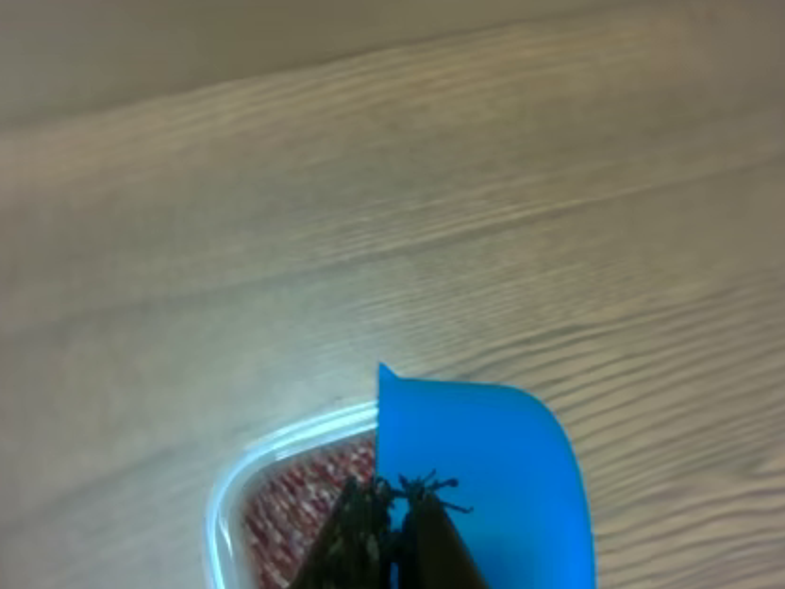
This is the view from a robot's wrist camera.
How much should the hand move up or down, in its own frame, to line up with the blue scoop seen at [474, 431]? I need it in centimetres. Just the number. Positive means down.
2.1
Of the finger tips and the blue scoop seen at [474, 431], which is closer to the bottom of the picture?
the finger tips
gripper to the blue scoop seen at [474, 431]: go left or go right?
right
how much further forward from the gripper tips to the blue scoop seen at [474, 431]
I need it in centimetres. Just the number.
5.0
